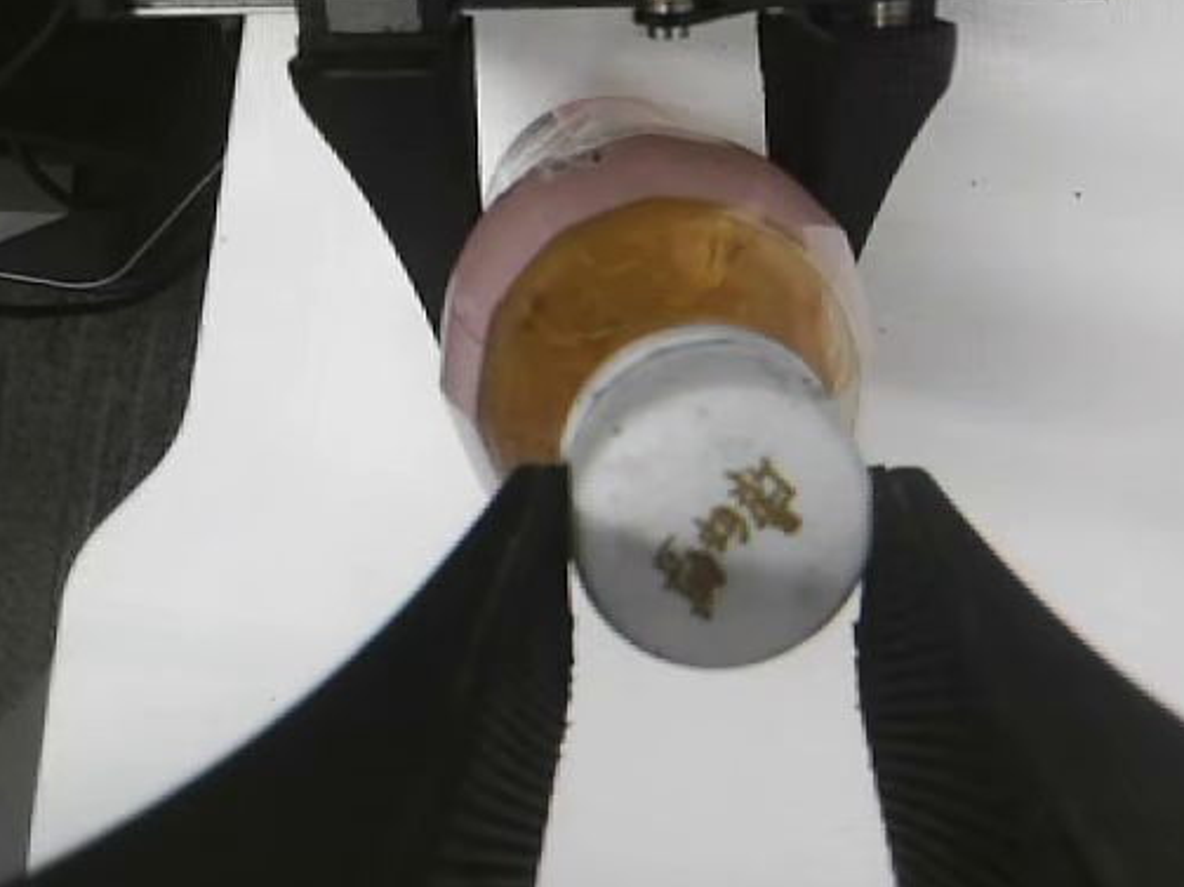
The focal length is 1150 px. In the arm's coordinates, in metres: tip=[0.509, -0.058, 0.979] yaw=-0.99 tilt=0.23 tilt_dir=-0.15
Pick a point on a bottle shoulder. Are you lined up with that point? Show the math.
Bottle shoulder: at (660, 302)
Spot straight below the gripper: (721, 561)
Gap right in the picture ≈ -0.003 m
Gap up in the picture ≈ 0.024 m
Picture right, in the arm's axes = (cos(yaw), sin(yaw)) = (cos(-0.99), sin(-0.99)) = (0.549, -0.836)
Picture up, in the arm's axes = (-sin(yaw), cos(yaw)) = (0.836, 0.549)
Move = gap right * picture right + gap up * picture up = -0.003 * (0.549, -0.836) + 0.024 * (0.836, 0.549) = (0.018, 0.016) m
Target = tip + move = (0.509, -0.058) + (0.018, 0.016) = (0.527, -0.042) m
Distance to move = sqrt(0.018^2 + 0.016^2) = 0.024 m
Lined up (within 0.02 m)? 0.024 >= 0.02, so no
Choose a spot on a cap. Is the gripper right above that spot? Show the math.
Cap: at (716, 535)
Spot straight below the gripper: (721, 561)
Gap right in the picture ≈ -0.003 m
Gap up in the picture ≈ 0.010 m
Picture right, in the arm's axes = (cos(yaw), sin(yaw)) = (cos(-0.99), sin(-0.99)) = (0.549, -0.836)
Picture up, in the arm's axes = (-sin(yaw), cos(yaw)) = (0.836, 0.549)
Move = gap right * picture right + gap up * picture up = -0.003 * (0.549, -0.836) + 0.010 * (0.836, 0.549) = (0.007, 0.008) m
Target = tip + move = (0.509, -0.058) + (0.007, 0.008) = (0.516, -0.050) m
Distance to move = sqrt(0.007^2 + 0.008^2) = 0.011 m
Lined up (within 0.02 m)? 0.011 < 0.02, so yes
